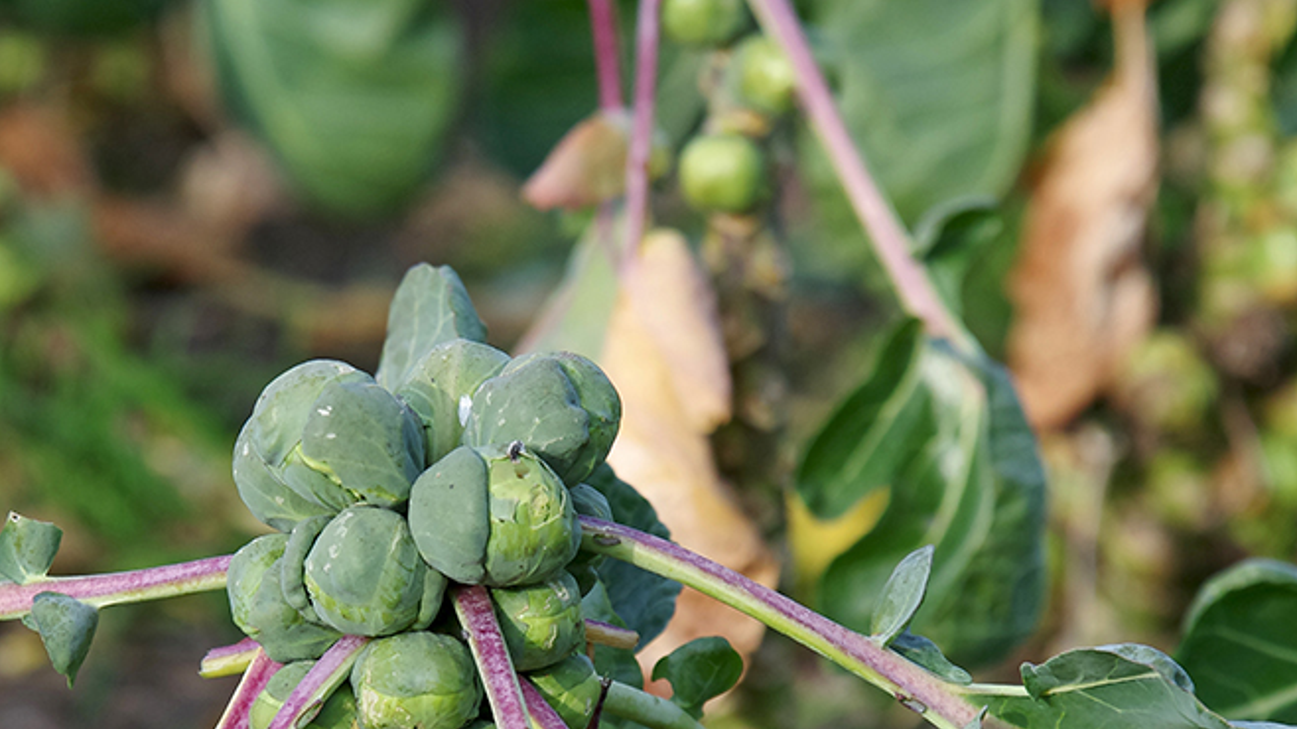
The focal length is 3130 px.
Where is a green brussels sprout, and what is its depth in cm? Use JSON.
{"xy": [491, 519], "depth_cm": 67.2}
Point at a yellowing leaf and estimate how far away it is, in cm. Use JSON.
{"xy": [679, 426], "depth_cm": 89.6}
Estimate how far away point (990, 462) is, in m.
0.91
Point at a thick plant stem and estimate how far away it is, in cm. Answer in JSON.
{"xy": [844, 146], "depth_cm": 90.6}
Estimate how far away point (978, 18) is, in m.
1.20
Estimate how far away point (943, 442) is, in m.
0.92
